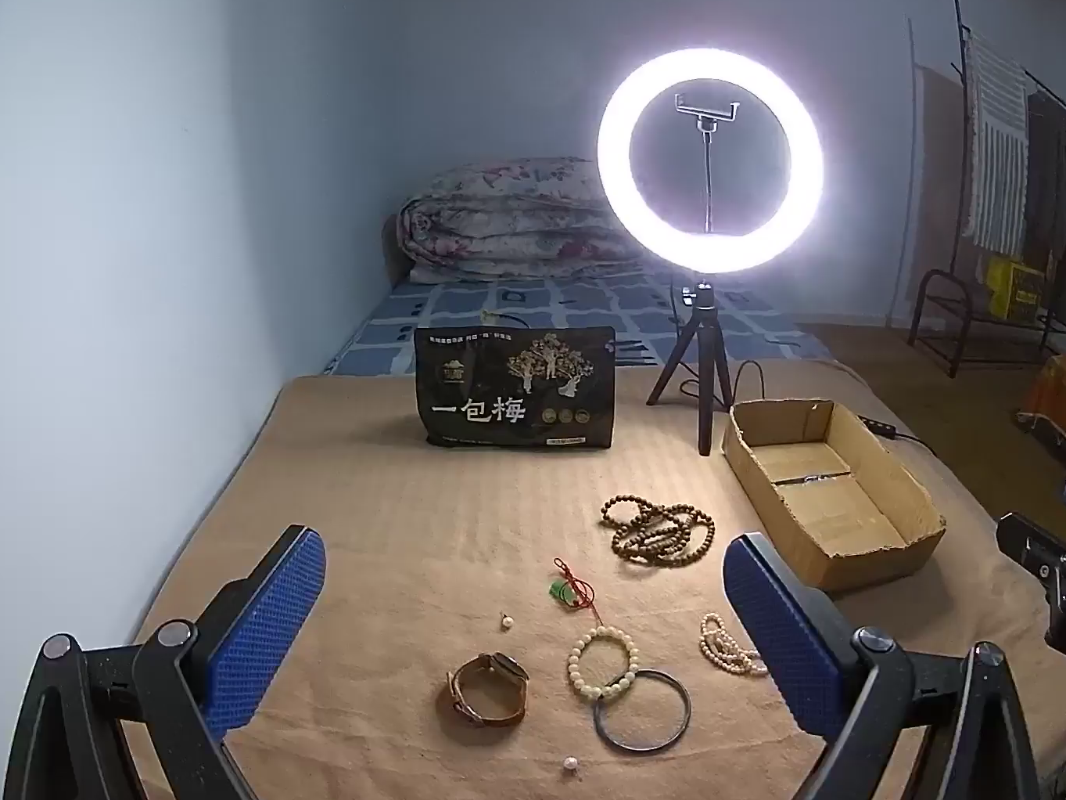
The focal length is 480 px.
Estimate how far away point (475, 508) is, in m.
0.495
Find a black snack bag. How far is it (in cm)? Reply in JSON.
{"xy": [489, 384], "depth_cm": 56.9}
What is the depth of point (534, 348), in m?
0.549
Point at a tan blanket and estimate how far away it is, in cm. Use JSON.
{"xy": [354, 751], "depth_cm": 25.8}
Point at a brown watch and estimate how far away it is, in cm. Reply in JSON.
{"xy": [498, 663], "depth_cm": 31.6}
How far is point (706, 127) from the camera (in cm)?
43.4
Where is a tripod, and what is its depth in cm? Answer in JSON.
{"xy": [702, 324], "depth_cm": 55.6}
